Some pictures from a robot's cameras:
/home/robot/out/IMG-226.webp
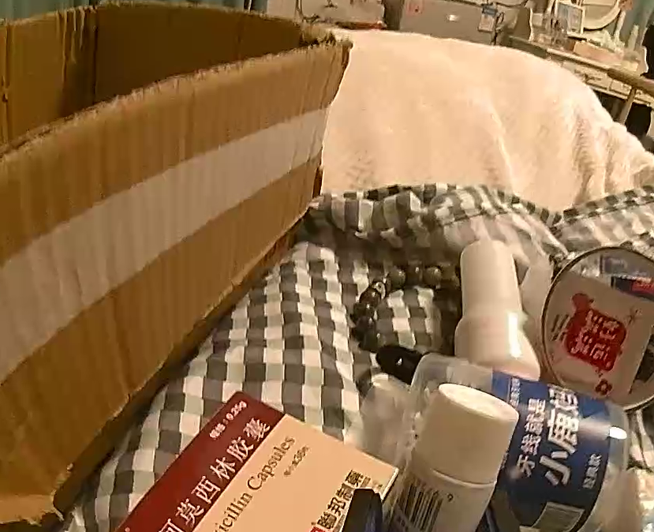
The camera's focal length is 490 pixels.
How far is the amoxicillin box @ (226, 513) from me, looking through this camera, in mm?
142
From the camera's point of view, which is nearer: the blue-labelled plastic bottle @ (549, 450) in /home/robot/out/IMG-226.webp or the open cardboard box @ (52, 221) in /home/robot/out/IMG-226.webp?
open cardboard box
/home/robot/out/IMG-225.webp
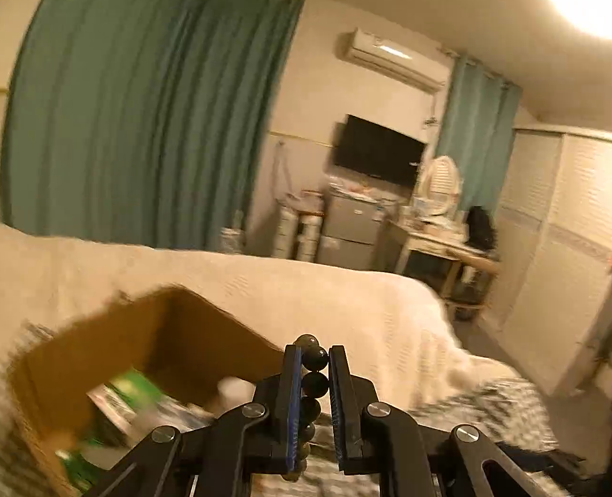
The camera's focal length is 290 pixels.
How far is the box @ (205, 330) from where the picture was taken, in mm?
346
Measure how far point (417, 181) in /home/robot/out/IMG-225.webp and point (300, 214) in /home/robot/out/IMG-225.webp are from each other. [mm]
1098
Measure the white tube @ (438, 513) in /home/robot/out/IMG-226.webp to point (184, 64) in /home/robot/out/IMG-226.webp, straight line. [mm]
314
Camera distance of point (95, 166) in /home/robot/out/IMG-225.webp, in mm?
1241
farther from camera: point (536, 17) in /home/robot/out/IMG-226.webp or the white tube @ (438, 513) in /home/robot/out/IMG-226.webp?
point (536, 17) in /home/robot/out/IMG-226.webp
